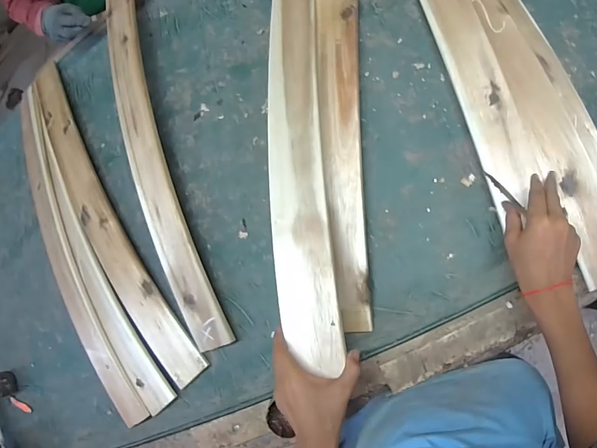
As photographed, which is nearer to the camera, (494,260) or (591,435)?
(591,435)

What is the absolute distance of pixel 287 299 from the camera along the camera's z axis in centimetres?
46.7

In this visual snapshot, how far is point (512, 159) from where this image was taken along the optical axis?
0.448 meters

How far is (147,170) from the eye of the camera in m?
0.603

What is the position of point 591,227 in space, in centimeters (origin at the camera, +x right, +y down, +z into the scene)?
(35.4, 0.1, 39.5)

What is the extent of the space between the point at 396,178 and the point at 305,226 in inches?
6.04

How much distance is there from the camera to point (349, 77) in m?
0.543

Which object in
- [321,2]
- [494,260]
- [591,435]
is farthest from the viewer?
[321,2]

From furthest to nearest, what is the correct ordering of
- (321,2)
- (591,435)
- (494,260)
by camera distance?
(321,2) > (494,260) > (591,435)

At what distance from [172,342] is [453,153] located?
50.9 centimetres

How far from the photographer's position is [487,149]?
1.540 ft

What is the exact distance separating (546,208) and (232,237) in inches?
17.04

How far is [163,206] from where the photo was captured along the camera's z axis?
0.593m

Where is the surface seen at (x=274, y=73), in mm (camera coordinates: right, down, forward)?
(-44, -211, 549)

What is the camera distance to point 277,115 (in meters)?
0.531

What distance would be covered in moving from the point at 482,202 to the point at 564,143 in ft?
0.452

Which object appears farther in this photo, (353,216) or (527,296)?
(353,216)

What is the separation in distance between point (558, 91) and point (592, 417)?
424 mm

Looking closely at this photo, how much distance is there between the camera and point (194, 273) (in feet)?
1.890

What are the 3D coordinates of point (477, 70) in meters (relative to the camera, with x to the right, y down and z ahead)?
(0.227, -0.212, 0.471)

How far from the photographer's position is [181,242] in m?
0.582

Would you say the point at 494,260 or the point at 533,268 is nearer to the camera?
the point at 533,268

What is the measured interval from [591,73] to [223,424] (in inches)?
31.53
